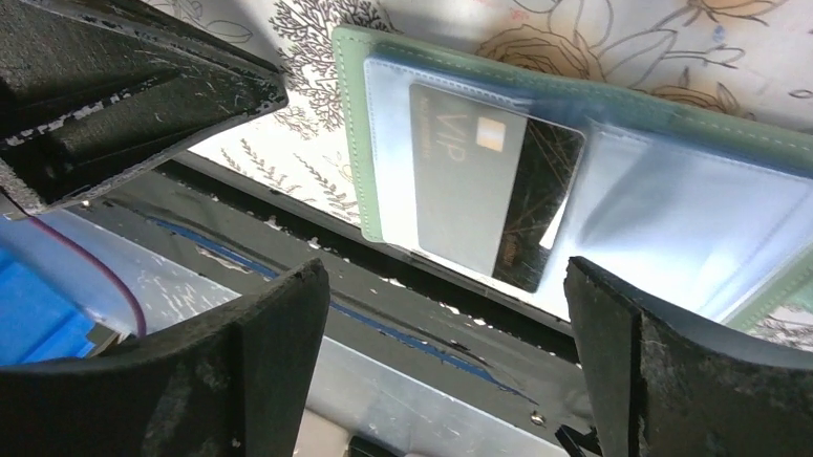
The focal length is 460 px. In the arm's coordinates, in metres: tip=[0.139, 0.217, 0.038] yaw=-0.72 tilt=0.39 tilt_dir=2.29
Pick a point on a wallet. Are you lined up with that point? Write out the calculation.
Wallet: at (527, 169)
Spot straight below the gripper: (474, 211)
Offset right in the picture ≈ 0.017 m
Offset up in the picture ≈ 0.027 m
Picture right, in the arm's axes = (cos(yaw), sin(yaw)) = (cos(-0.72), sin(-0.72)) = (0.752, -0.659)
Picture up, in the arm's axes = (-sin(yaw), cos(yaw)) = (0.659, 0.752)
Move = offset right · picture right + offset up · picture up = 0.017 · (0.752, -0.659) + 0.027 · (0.659, 0.752) = (0.031, 0.009) m
New position = tip + move = (0.139, 0.217) + (0.031, 0.009) = (0.170, 0.226) m
Distance to move = √(0.031² + 0.009²) = 0.032 m
Lined up (within 0.02 m)? 0.032 ≥ 0.02, so no
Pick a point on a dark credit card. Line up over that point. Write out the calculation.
Dark credit card: at (495, 157)
Spot straight below the gripper: (474, 211)
Offset right in the picture ≈ 0.007 m
Offset up in the picture ≈ 0.027 m
Picture right, in the arm's axes = (cos(yaw), sin(yaw)) = (cos(-0.72), sin(-0.72)) = (0.752, -0.659)
Picture up, in the arm's axes = (-sin(yaw), cos(yaw)) = (0.659, 0.752)
Move = offset right · picture right + offset up · picture up = 0.007 · (0.752, -0.659) + 0.027 · (0.659, 0.752) = (0.023, 0.016) m
New position = tip + move = (0.139, 0.217) + (0.023, 0.016) = (0.162, 0.233) m
Distance to move = √(0.023² + 0.016²) = 0.028 m
Lined up to begin with (within 0.02 m)? 0.028 ≥ 0.02, so no
